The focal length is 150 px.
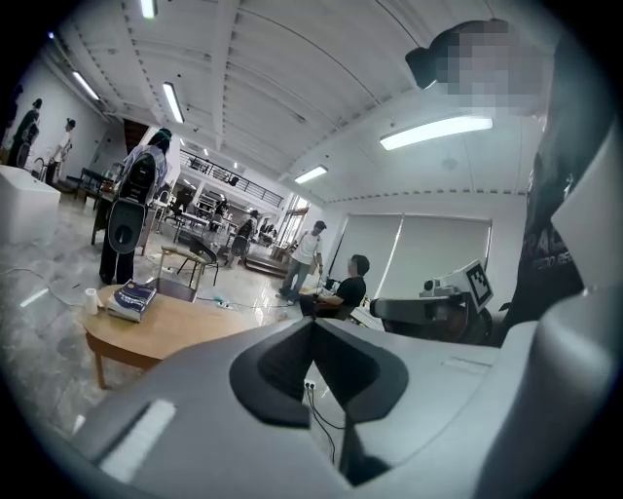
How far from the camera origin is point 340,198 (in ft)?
14.672

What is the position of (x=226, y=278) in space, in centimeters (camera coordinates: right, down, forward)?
(-165.8, 60.6, 260.4)

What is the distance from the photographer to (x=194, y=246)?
1724mm

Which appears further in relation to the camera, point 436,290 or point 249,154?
point 249,154

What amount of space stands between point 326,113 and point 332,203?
3.393 m

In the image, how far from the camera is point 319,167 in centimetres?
253.7

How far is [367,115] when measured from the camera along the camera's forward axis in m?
1.411

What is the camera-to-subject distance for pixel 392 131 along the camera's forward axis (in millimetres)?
1500

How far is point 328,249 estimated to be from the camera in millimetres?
4521

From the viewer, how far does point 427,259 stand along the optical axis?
238.0cm

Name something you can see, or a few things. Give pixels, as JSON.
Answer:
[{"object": "table", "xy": [164, 326]}]

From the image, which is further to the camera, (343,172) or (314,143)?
(343,172)

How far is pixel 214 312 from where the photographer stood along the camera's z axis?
83.9 cm

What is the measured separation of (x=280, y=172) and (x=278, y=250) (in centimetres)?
290.6

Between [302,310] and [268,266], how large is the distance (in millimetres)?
2728

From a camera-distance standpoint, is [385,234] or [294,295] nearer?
[294,295]

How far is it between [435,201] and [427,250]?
99.2cm

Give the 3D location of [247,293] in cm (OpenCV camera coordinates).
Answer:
(-110.2, 80.9, 236.8)
